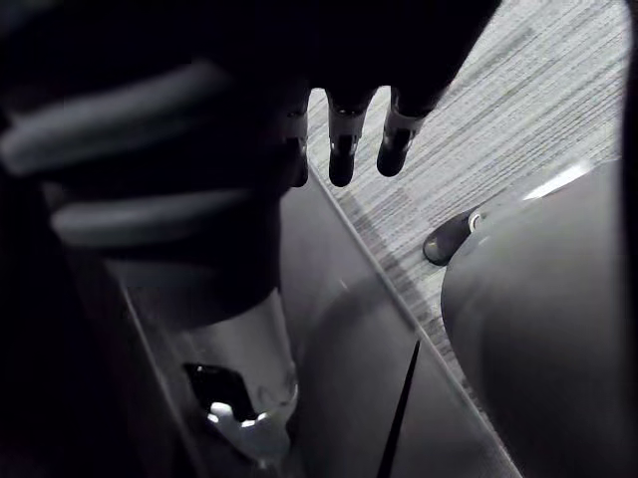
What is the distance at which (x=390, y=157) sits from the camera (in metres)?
0.162

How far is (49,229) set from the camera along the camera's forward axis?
6.9cm

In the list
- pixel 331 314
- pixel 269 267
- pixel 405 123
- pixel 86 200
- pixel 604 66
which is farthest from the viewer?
pixel 604 66

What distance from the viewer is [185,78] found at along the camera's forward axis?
41 millimetres

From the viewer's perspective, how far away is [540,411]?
98 mm

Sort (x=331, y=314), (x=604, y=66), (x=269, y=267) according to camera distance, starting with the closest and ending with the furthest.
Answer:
1. (x=269, y=267)
2. (x=331, y=314)
3. (x=604, y=66)

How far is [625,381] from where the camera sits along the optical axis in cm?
8.2

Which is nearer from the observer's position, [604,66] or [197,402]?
[197,402]

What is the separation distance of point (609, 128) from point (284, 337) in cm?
66.6

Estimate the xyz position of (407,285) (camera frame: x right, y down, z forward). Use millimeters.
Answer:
(190, 71, 596)

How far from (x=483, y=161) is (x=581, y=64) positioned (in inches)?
8.45

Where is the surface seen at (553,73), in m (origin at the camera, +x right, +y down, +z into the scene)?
(0.421, -0.306, 0.517)

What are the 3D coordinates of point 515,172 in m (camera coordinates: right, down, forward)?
(0.361, -0.136, 0.532)

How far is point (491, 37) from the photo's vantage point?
1.849 feet

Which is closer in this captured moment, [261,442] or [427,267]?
[261,442]

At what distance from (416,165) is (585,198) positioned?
1.685 ft

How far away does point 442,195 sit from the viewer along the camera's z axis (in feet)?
1.907

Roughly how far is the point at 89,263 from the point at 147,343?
23mm

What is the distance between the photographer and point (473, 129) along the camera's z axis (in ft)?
1.858

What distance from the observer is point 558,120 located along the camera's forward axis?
1.676ft

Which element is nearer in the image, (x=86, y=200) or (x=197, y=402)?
(x=86, y=200)

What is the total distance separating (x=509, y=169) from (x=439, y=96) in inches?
21.43

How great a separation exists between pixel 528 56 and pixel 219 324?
71.9 cm
